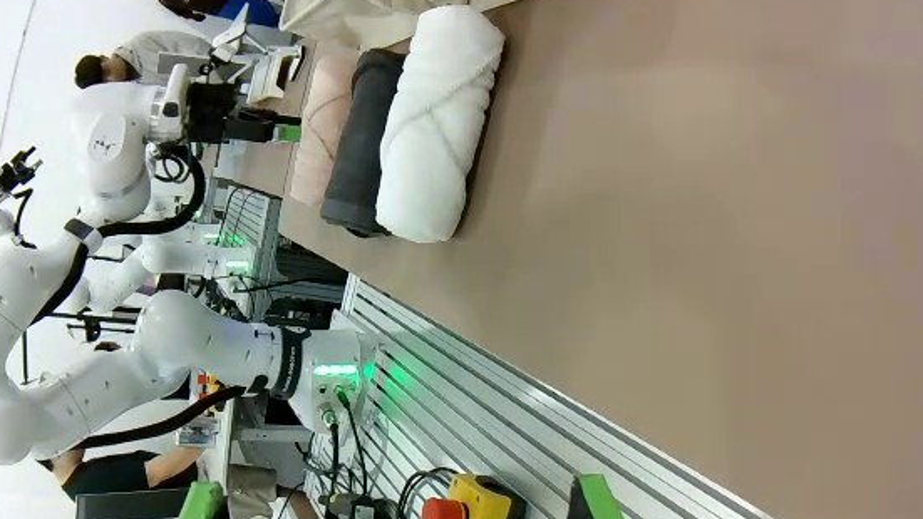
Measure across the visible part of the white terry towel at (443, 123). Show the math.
True size ~ 8.5 cm
Edges: (388, 110), (480, 133)
Size in pixels = sqrt((480 - 388)**2 + (133 - 110)**2) = 95 px
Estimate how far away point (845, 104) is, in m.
0.237
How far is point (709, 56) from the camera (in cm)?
31.7
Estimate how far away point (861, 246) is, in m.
0.232
